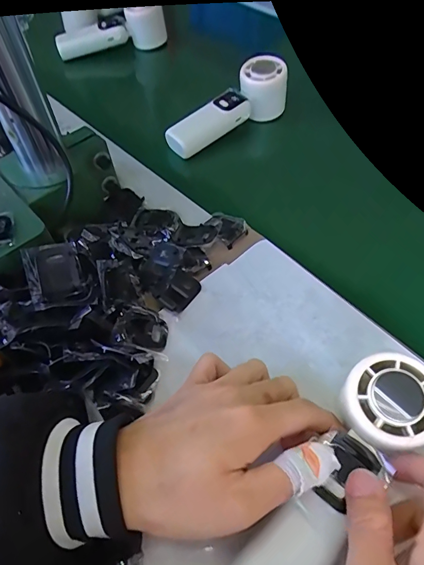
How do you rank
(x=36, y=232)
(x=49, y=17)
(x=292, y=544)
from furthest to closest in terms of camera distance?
(x=49, y=17) → (x=36, y=232) → (x=292, y=544)

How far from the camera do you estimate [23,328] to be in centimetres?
29.4

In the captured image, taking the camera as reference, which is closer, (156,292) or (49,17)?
(156,292)

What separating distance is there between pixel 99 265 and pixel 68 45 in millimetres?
475

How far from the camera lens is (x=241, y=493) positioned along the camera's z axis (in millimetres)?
205

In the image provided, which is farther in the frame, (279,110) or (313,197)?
(313,197)

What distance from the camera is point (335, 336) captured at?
32.7 centimetres

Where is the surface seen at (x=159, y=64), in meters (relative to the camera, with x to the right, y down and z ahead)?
(-0.088, -0.365, 0.680)

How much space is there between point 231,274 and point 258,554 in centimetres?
20.9

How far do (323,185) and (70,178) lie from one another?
1.274 feet

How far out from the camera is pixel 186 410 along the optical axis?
24.2cm

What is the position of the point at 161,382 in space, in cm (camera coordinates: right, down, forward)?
(-3.8, 7.6, 30.8)

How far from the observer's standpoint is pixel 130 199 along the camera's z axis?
431mm

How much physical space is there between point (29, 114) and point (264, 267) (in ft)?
0.778

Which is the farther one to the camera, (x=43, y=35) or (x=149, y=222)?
(x=43, y=35)

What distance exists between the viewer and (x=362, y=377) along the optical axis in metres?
0.249

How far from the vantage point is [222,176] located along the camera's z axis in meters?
0.535

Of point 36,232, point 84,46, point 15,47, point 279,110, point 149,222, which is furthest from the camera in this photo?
point 84,46

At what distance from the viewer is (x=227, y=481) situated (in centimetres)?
20.6

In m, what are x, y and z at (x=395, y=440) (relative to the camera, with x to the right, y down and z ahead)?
(0.105, 0.090, 0.231)

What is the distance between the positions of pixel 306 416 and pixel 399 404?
0.054m

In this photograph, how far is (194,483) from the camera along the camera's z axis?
20.6cm

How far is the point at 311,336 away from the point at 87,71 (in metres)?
0.577
